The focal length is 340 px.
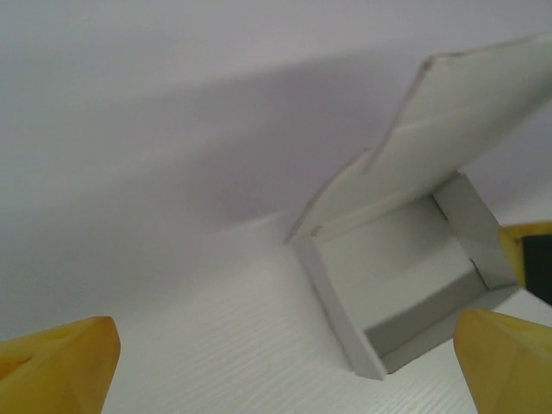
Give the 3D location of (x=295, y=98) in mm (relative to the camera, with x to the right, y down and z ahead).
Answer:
(21, -105, 327)

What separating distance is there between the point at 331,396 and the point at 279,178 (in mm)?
170

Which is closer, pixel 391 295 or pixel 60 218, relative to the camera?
pixel 60 218

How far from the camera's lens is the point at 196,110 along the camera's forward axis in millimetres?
291

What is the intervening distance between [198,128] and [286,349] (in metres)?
0.188

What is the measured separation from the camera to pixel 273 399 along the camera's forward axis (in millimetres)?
225

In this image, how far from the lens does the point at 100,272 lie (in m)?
0.224

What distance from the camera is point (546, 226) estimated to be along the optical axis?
0.580 ft

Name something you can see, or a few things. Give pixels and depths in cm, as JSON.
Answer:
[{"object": "paper box", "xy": [405, 276], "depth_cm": 28.7}]

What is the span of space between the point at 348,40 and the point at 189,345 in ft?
1.152

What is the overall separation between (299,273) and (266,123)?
0.449 feet

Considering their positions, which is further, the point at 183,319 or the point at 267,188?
the point at 267,188

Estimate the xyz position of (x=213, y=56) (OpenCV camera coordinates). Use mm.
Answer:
(-57, -142, 319)

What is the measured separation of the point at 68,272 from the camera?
0.219 meters

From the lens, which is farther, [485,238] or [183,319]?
[485,238]

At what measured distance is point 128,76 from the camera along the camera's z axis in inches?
11.24

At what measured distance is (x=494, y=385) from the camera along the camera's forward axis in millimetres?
77

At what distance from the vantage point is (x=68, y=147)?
0.818 feet
